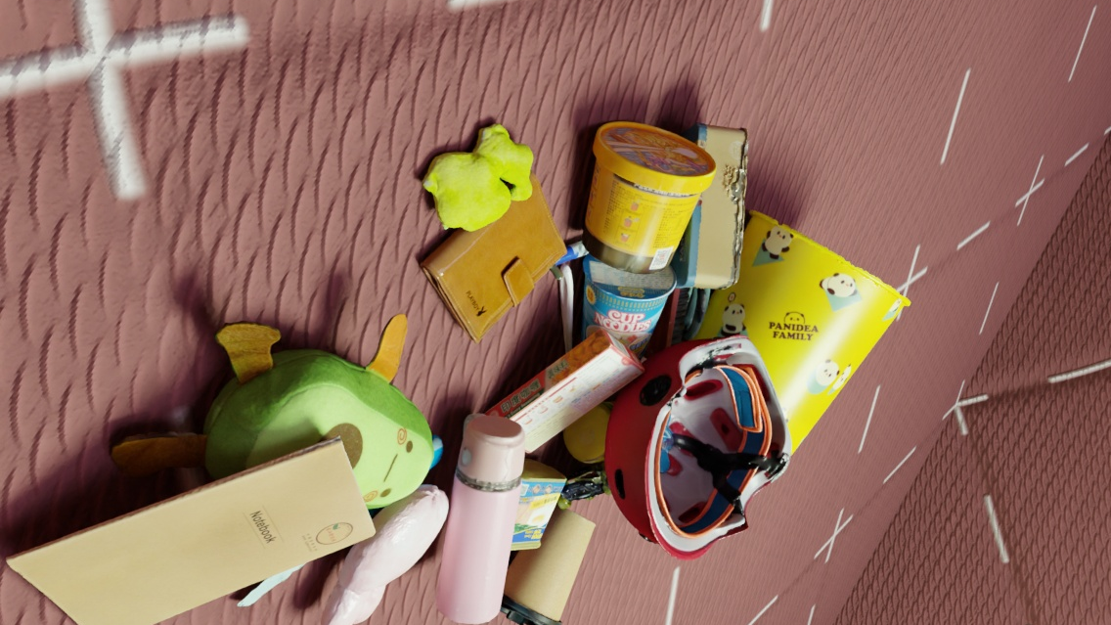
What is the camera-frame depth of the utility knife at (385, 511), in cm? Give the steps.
Edges: (239, 607), (428, 485)
Actual size across the view ≈ 20.1 cm
Size in the image = √((428 − 239)² + (607 − 485)²) = 225 px
Focal length ≈ 900 px
Distance from the camera = focal length × actual size ÷ size in the image = 900 × 20.1 ÷ 225 = 80.4 cm
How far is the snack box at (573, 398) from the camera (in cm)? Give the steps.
Edges: (524, 448), (641, 361)
Actual size across the view ≈ 14.8 cm
Size in the image = √((641 − 524)² + (448 − 361)²) = 146 px
Distance from the camera = focal length × actual size ÷ size in the image = 900 × 14.8 ÷ 146 = 91.2 cm
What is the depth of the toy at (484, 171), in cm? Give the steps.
Edges: (435, 207), (531, 149)
Actual size across the view ≈ 9.3 cm
Size in the image = √((531 − 435)² + (207 − 149)²) = 112 px
Distance from the camera = focal length × actual size ÷ size in the image = 900 × 9.3 ÷ 112 = 74.7 cm
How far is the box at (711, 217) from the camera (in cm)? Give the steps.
Edges: (719, 127), (703, 288)
Actual size across the view ≈ 17.0 cm
Size in the image = √((719 − 703)² + (288 − 127)²) = 162 px
Distance from the camera = focal length × actual size ÷ size in the image = 900 × 17.0 ÷ 162 = 94.4 cm
